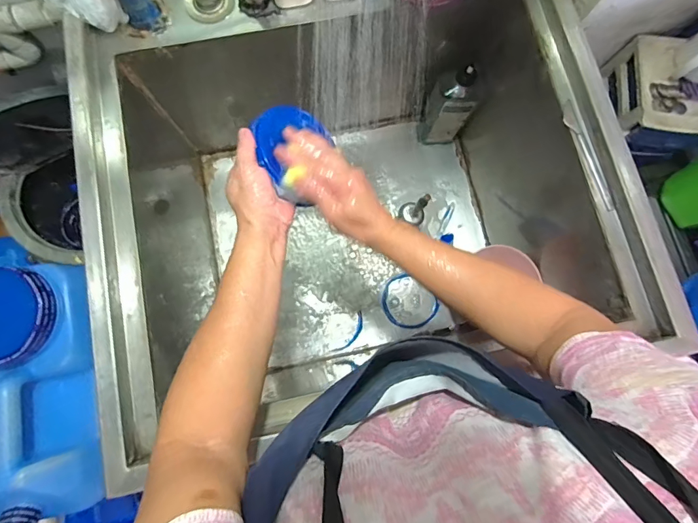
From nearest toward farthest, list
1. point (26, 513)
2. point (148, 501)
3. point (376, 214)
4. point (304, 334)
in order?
point (148, 501) < point (376, 214) < point (26, 513) < point (304, 334)

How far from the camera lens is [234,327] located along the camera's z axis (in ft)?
1.25

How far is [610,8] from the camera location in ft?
1.91

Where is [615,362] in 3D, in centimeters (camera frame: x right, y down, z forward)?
(20.1, 7.5, 31.6)

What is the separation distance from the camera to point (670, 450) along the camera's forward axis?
229 mm

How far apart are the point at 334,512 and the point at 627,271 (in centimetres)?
51.1

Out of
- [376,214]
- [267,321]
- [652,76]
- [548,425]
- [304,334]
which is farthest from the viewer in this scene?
[304,334]

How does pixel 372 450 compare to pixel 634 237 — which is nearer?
pixel 372 450

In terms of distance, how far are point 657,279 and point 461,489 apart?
0.44m

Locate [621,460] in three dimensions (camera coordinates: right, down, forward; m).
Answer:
(0.149, 0.108, 0.233)

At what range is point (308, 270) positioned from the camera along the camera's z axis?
91.3 centimetres

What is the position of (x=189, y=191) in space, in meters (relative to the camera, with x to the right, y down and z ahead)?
(-0.372, -0.166, 0.928)

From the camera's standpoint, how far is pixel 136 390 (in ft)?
1.63

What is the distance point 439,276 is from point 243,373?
0.22 m

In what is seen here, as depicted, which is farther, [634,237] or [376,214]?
[634,237]

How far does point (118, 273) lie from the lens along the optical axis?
51.5 centimetres

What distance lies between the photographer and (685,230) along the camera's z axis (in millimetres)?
763

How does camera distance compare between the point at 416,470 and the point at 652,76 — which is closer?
the point at 416,470

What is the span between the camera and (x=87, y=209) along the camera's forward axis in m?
0.50

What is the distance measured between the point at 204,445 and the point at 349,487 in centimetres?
14.7

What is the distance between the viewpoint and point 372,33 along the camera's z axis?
0.60 metres

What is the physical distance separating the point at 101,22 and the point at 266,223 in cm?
39.7

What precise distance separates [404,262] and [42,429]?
49.7 cm
